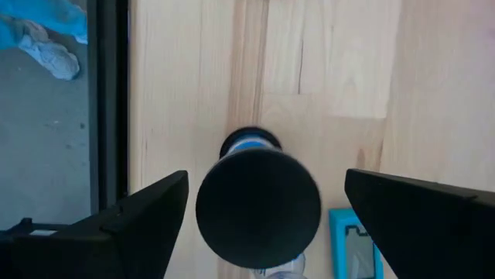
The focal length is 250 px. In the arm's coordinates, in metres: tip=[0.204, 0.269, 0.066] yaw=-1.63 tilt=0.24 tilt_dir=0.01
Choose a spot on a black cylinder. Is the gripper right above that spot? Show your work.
Black cylinder: pixel (257, 203)
Going straight down, the gripper lands at: (271, 182)
Offset right in the picture ~ -0.007 m
Offset up in the picture ~ -0.001 m
Picture right, in the arm's axes = (cos(yaw), sin(yaw)) = (cos(-1.63), sin(-1.63)) = (-0.059, -0.998)
Picture up, in the arm's axes = (-sin(yaw), cos(yaw)) = (0.998, -0.059)
Move = offset right * picture right + offset up * picture up = -0.007 * (-0.059, -0.998) + (-0.001) * (0.998, -0.059) = (-0.001, 0.007) m
New position = tip + move = (0.204, 0.269) + (-0.001, 0.007) = (0.203, 0.276) m
Length of the move = sqrt((-0.001)**2 + 0.007**2) = 0.007 m
Lined up (within 0.02 m)? 0.007 < 0.02, so yes
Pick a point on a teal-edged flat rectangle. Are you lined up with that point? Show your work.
Teal-edged flat rectangle: pixel (352, 248)
Going straight down, the gripper lands at: (271, 182)
Offset right in the picture ~ 0.066 m
Offset up in the picture ~ -0.070 m
Picture right, in the arm's axes = (cos(yaw), sin(yaw)) = (cos(-1.63), sin(-1.63)) = (-0.059, -0.998)
Picture up, in the arm's axes = (-sin(yaw), cos(yaw)) = (0.998, -0.059)
Move = offset right * picture right + offset up * picture up = 0.066 * (-0.059, -0.998) + (-0.070) * (0.998, -0.059) = (-0.074, -0.062) m
New position = tip + move = (0.204, 0.269) + (-0.074, -0.062) = (0.130, 0.207) m
Length of the move = sqrt((-0.074)**2 + (-0.062)**2) = 0.097 m
Lined up (within 0.02 m)? 0.097 >= 0.02, so no
